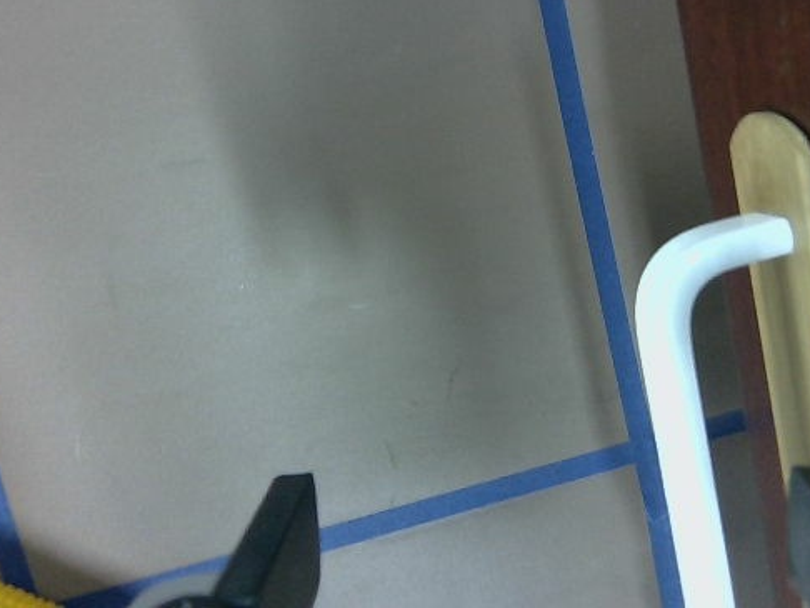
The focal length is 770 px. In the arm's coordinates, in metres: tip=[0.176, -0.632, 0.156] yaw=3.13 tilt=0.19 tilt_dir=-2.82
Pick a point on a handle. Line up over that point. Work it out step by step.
Handle: at (724, 245)
Going straight down, the gripper lands at: (453, 335)
Gap right in the picture ≈ 0.048 m
Gap up in the picture ≈ 0.048 m
Picture right, in the arm's axes = (cos(yaw), sin(yaw)) = (cos(3.13), sin(3.13)) = (-1.000, 0.012)
Picture up, in the arm's axes = (-sin(yaw), cos(yaw)) = (-0.012, -1.000)
Move = gap right × picture right + gap up × picture up = 0.048 × (-1.000, 0.012) + 0.048 × (-0.012, -1.000) = (-0.049, -0.047) m
Target = tip + move = (0.176, -0.632) + (-0.049, -0.047) = (0.127, -0.679) m
Distance to move = √((-0.049)² + (-0.047)²) = 0.068 m
Lined up before moving (within 0.02 m)? 0.068 ≥ 0.02, so no
